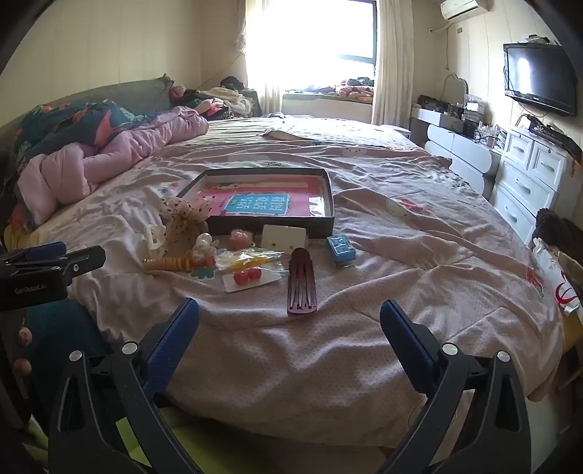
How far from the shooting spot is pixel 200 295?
0.810 feet

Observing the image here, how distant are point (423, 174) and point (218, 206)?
620 mm

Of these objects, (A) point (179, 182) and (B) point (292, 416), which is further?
(A) point (179, 182)

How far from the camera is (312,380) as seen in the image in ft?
0.572

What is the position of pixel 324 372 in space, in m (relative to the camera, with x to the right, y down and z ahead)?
(0.032, 0.122, 0.178)

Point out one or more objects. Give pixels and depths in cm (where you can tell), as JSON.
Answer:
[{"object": "open box", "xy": [330, 204]}, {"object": "blue label", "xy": [259, 205], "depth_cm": 43.2}]

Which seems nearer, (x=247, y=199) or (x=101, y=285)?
(x=101, y=285)

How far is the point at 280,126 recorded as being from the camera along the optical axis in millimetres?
1299

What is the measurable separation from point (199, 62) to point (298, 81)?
1486 millimetres

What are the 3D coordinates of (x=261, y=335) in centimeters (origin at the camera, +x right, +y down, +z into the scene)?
(-2.8, 9.5, 20.6)

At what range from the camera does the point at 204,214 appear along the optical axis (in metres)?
0.313

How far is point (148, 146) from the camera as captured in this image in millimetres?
879

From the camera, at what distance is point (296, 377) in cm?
17.5

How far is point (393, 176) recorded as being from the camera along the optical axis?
1.879 feet

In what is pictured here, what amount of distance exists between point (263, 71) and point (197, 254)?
301.5cm

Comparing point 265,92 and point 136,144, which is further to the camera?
point 265,92

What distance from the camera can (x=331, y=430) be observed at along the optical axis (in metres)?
0.145

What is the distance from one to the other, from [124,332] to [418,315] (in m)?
0.362
